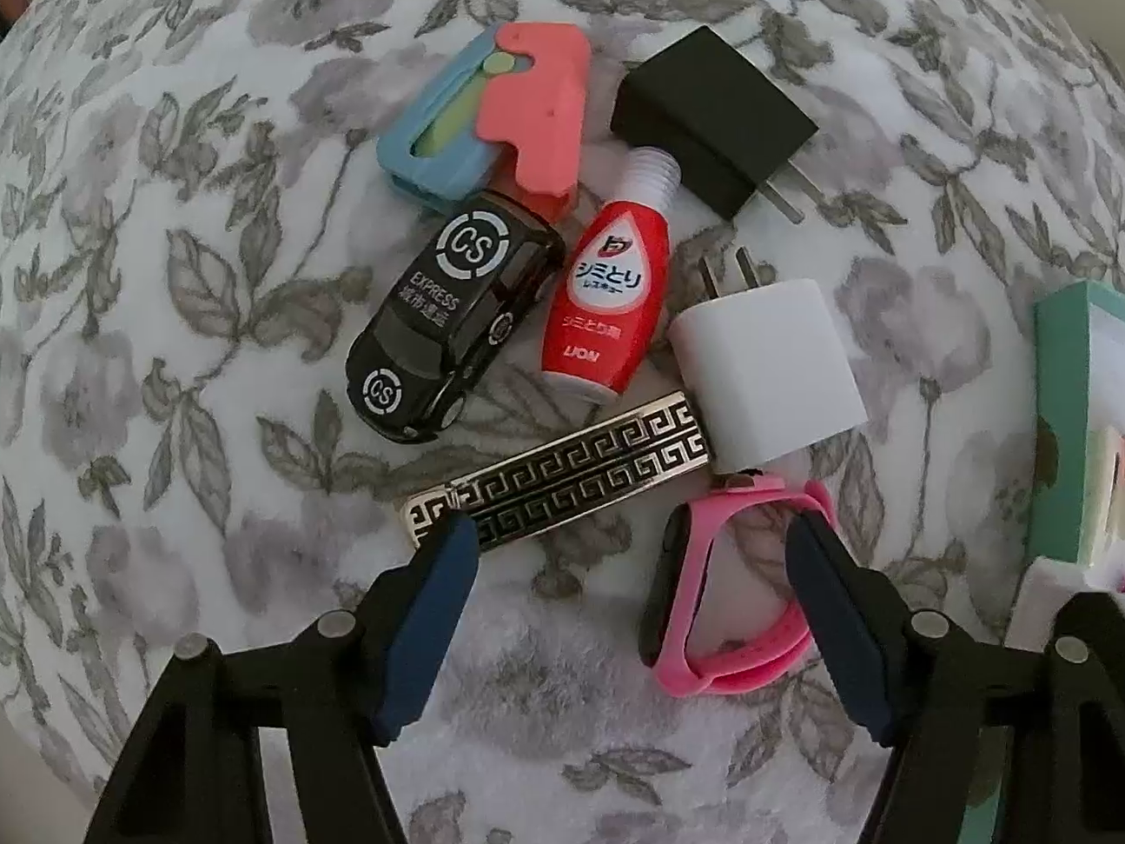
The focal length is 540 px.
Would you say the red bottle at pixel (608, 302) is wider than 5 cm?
no

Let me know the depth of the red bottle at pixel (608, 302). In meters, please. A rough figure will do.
It's about 0.13 m away.

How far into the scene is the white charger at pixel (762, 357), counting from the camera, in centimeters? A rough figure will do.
Around 12 cm.

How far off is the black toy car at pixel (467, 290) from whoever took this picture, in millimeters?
118 mm, roughly.

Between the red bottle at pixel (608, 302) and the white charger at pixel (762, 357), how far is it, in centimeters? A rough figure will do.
I get 4 cm.

